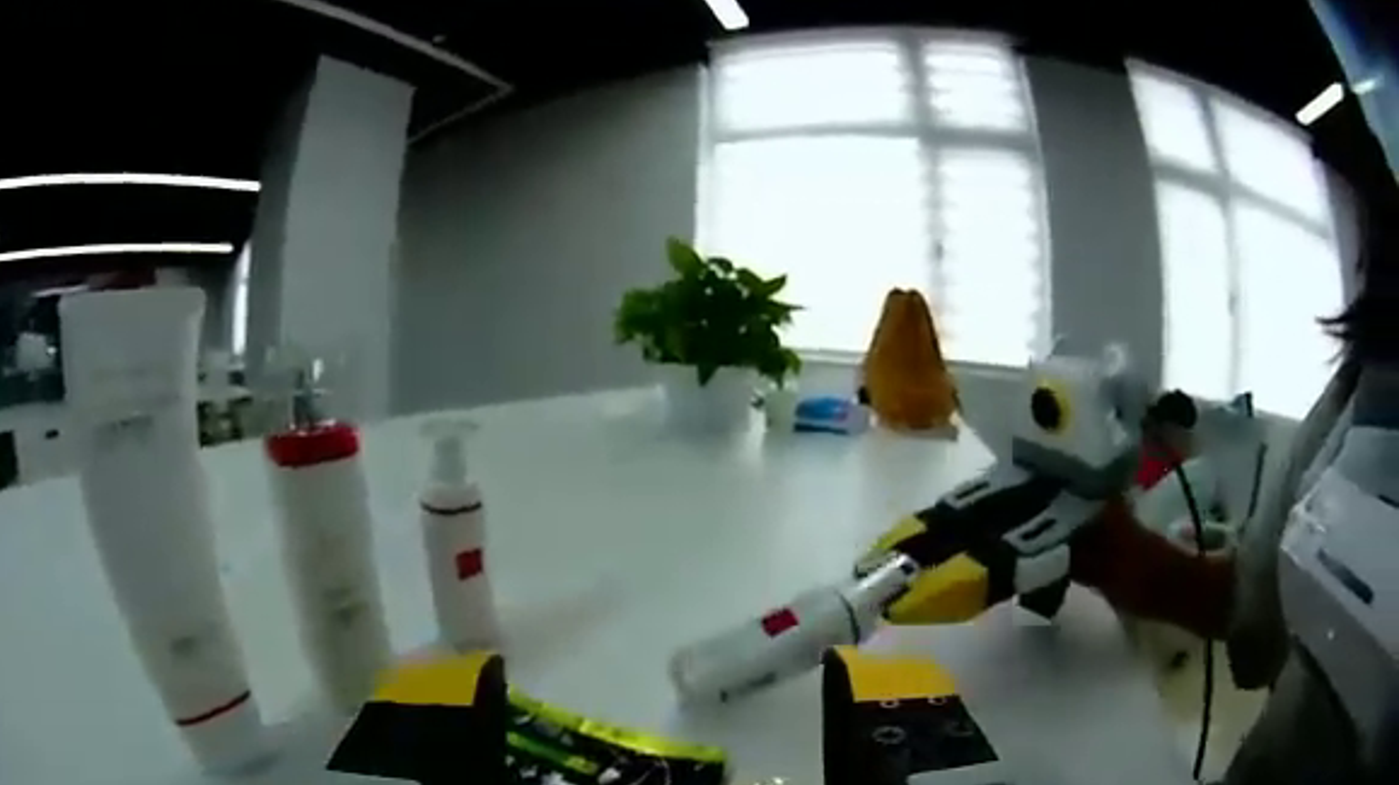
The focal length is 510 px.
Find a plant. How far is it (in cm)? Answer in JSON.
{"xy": [713, 315], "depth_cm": 95.1}
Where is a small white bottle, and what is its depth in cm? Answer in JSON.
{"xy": [450, 501], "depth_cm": 24.4}
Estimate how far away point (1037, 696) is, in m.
0.187
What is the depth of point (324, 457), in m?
0.178
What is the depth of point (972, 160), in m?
1.869
